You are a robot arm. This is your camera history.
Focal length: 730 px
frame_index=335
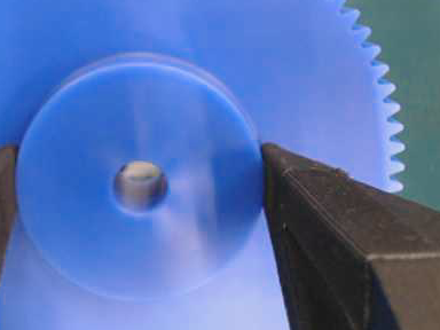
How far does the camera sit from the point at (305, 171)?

5.6 inches.

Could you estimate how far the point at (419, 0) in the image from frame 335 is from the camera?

9.7 inches.

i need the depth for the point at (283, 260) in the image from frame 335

6.0 inches.

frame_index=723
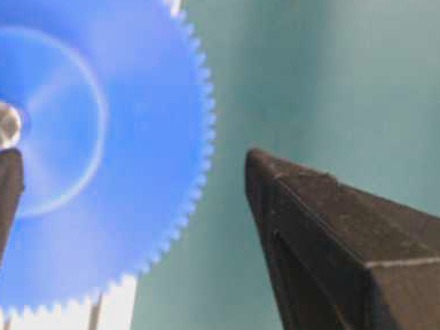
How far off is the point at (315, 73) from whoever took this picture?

10.9 inches.

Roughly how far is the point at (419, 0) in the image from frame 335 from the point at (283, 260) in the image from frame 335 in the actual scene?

5.2 inches.

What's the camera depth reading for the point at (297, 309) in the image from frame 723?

5.4 inches.

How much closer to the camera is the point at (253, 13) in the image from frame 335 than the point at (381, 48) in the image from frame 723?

4.3 inches.

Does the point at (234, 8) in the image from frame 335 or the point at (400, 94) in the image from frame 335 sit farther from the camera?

The point at (400, 94) in the image from frame 335.

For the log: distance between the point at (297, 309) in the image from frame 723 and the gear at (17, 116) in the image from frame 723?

3.6 inches.

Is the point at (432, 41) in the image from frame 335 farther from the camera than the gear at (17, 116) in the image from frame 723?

Yes.

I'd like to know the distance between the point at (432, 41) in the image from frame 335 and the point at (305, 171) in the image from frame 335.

4.8 inches.

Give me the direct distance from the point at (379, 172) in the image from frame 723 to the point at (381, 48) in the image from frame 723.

1.8 inches.

